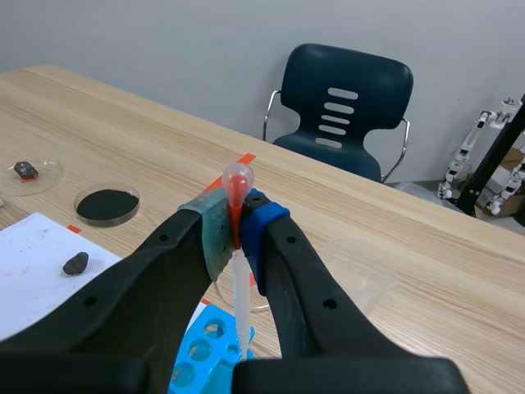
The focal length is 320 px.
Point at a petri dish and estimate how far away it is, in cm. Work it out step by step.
Pixel: (104, 204)
Edge pixels: (74, 204), (139, 204)
Apparent size = 139 - 74 = 65 px
Physical size ≈ 9.2 cm
Depth = focal length * physical size / apparent size = 320 * 9.2 / 65 = 45.3 cm
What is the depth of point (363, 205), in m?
0.567
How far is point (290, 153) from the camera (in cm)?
66.7
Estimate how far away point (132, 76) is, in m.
1.230
